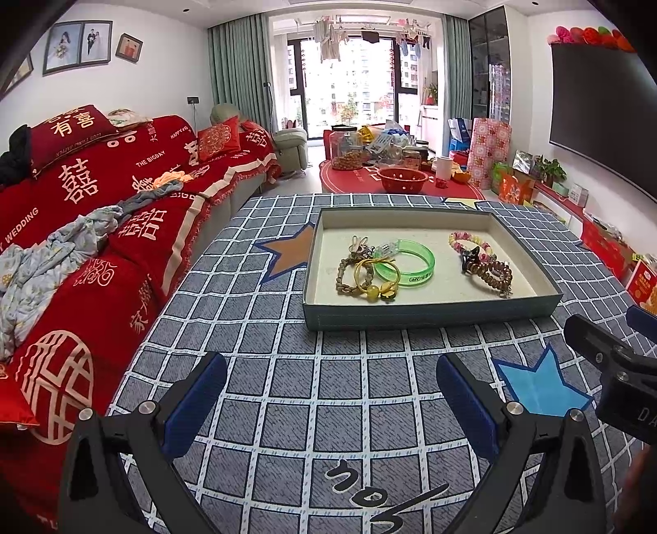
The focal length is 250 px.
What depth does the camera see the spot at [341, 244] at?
Around 13.9 inches.
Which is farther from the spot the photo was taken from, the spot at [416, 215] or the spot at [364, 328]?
The spot at [416, 215].
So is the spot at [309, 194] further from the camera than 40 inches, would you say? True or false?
False.
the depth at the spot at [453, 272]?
Around 11.4 inches.
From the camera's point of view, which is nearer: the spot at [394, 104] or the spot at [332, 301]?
The spot at [332, 301].
